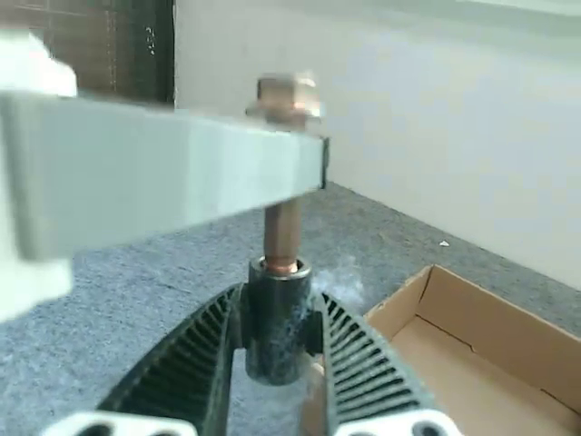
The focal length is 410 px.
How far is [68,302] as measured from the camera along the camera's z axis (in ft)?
0.976

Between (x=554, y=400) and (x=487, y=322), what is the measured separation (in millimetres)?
64

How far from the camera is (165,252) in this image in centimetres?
36.7

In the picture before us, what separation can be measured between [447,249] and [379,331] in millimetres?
196

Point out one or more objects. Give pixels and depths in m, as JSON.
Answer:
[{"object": "black sleeve", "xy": [277, 318], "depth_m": 0.109}]

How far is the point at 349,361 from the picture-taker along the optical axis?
0.092 meters

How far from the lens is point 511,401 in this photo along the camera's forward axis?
0.891 feet

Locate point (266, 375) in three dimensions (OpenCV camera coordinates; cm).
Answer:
(-1.0, 4.4, 11.5)

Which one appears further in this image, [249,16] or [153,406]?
[249,16]

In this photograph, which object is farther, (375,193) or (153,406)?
(375,193)

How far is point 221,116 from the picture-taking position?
67.0 cm

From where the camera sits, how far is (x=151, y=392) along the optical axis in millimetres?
80

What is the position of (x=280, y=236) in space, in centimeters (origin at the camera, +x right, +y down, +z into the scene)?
(-0.5, 0.5, 10.5)

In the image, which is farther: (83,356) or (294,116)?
(83,356)

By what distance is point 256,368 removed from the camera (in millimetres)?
116

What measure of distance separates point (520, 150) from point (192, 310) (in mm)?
340

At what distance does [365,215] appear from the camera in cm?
48.5

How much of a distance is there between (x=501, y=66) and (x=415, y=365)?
0.955 ft
